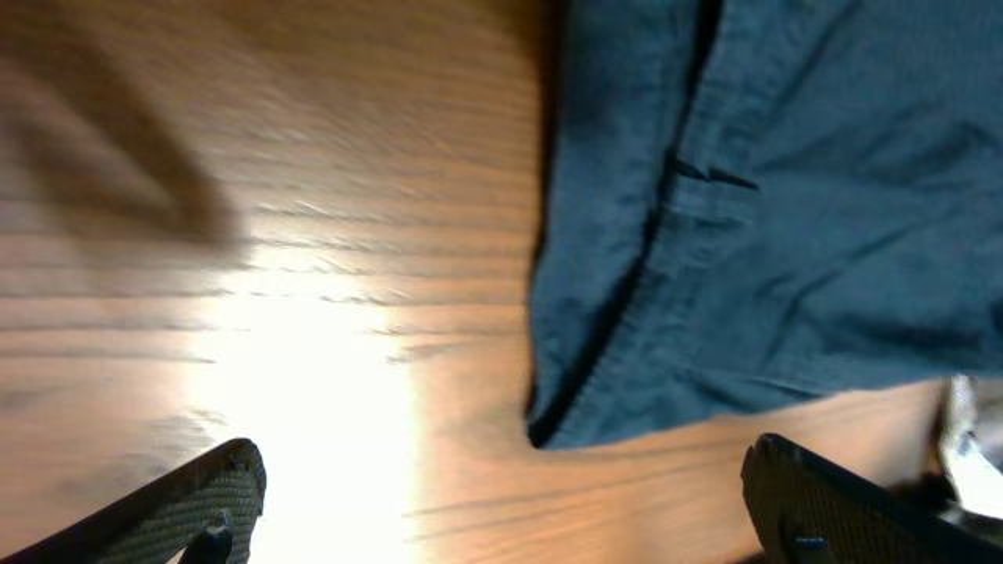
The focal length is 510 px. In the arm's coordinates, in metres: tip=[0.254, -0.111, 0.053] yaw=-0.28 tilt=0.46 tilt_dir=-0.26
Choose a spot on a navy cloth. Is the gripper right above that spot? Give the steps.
Navy cloth: at (771, 265)
Going straight down, the gripper lands at: (401, 308)
Gap right in the picture: about 0.156 m
Gap up in the picture: about -0.013 m (measured in the arm's xy plane; from this camera angle, the point appears above the landing spot)
Picture right, in the arm's axes = (cos(yaw), sin(yaw)) = (cos(-0.28), sin(-0.28)) = (0.961, -0.276)
Picture up, in the arm's axes = (-sin(yaw), cos(yaw)) = (0.276, 0.961)
Move = gap right * picture right + gap up * picture up = 0.156 * (0.961, -0.276) + (-0.013) * (0.276, 0.961) = (0.146, -0.056) m
Goal = tip + move = (0.254, -0.111) + (0.146, -0.056) = (0.400, -0.167) m
Length of the move = sqrt(0.146^2 + (-0.056)^2) = 0.156 m
Lined up (within 0.02 m)? 0.156 >= 0.02, so no
